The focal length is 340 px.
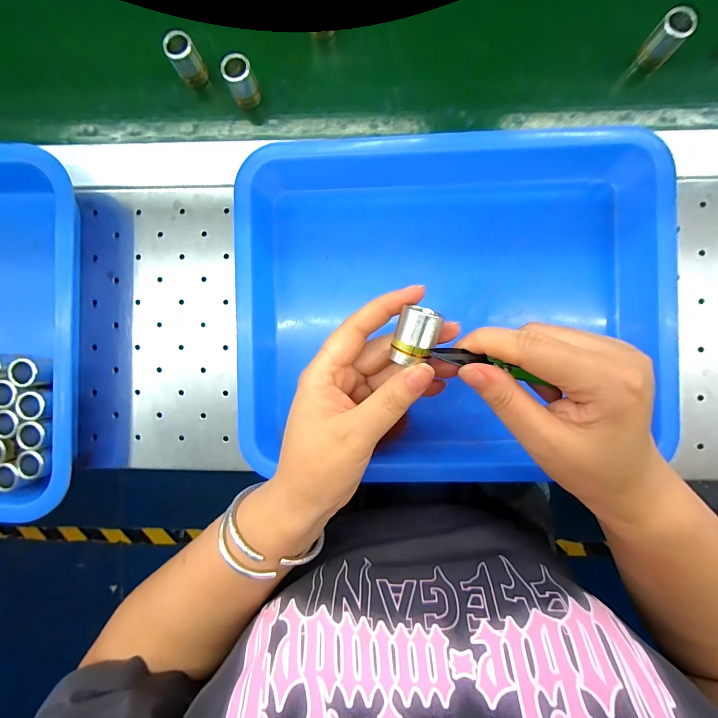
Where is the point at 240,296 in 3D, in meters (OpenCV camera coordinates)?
(-0.092, -0.049, 0.264)

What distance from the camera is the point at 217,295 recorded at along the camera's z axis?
296 mm

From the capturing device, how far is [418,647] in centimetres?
17.9

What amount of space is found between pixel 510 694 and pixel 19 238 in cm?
59.6

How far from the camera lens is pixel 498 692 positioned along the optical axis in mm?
166

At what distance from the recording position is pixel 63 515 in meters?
0.976

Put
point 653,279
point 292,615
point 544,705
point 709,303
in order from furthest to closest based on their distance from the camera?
point 709,303
point 653,279
point 292,615
point 544,705

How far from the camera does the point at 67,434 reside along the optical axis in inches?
10.93

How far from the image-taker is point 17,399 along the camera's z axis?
0.890 ft

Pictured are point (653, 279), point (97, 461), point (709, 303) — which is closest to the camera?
point (653, 279)

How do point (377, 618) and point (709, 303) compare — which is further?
point (709, 303)

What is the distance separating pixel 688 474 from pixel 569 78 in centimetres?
34.4

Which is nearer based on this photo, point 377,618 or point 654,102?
point 377,618

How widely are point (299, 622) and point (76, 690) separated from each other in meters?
0.144

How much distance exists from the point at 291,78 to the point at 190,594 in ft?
1.349

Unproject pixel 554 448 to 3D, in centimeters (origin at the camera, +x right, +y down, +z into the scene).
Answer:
(9.3, 4.2, 16.1)

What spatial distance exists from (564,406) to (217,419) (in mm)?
261

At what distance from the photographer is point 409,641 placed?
0.597ft

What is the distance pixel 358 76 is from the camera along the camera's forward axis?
29.7 cm

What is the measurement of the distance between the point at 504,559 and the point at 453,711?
9.0 centimetres

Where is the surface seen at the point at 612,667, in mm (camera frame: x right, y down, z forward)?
(126, 154, 169)

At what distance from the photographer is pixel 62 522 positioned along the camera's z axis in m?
0.980

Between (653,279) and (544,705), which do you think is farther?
(653,279)
